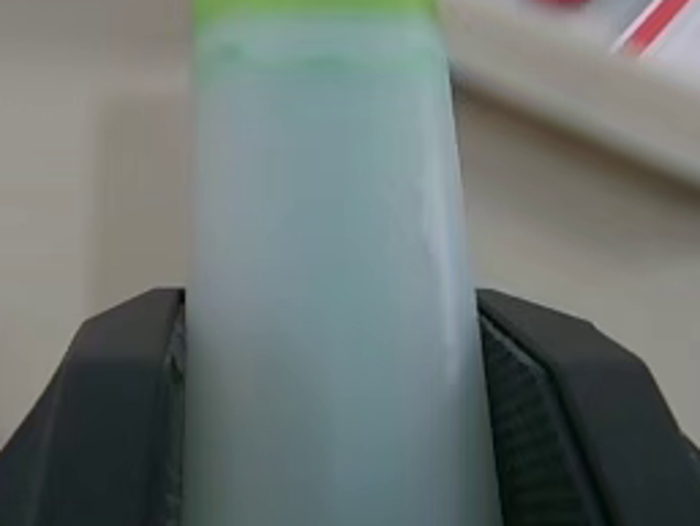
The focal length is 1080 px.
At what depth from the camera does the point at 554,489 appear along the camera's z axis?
0.074 metres

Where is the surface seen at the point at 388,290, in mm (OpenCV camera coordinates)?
(3, 2, 92)

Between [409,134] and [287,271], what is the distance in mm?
19

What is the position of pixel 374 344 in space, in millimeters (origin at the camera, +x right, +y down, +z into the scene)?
(2, 7, 89)

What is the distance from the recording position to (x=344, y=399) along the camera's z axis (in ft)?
0.284

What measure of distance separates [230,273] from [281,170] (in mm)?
11

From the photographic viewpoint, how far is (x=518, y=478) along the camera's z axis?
3.17 inches

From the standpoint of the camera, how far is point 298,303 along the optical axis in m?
0.092

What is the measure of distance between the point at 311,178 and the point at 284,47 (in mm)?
16

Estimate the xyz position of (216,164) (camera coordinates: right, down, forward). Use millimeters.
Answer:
(-13, -9, 103)

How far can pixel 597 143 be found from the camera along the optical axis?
18.7 centimetres

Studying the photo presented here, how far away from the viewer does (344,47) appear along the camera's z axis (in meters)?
0.106

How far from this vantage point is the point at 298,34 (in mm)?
107

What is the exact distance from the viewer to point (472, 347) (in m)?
0.092

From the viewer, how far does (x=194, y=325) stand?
94 mm
